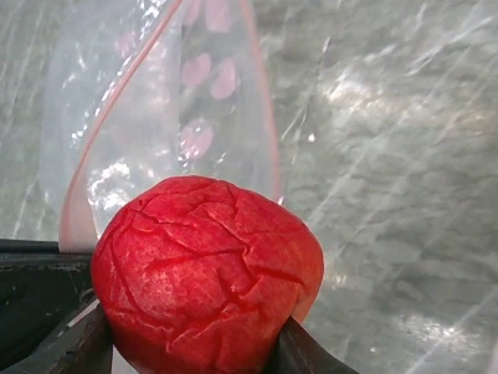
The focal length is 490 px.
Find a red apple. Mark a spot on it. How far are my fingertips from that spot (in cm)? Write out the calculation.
Where the fingertips would meet: pixel (190, 321), depth ≈ 14.9 cm
Red apple: pixel (203, 264), depth ≈ 11.9 cm
Ahead = object depth - fingertip depth = 11.9 - 14.9 = -3.0 cm
Right of the fingertips ≈ 0.4 cm
Down from the fingertips ≈ -1.8 cm
Distance = √(ahead² + right² + down²) = √((-3.0)² + 0.4² + (-1.8)²) = 3.5 cm
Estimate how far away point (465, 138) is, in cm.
24.9
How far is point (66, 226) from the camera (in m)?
0.186
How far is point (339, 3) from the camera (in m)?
0.292
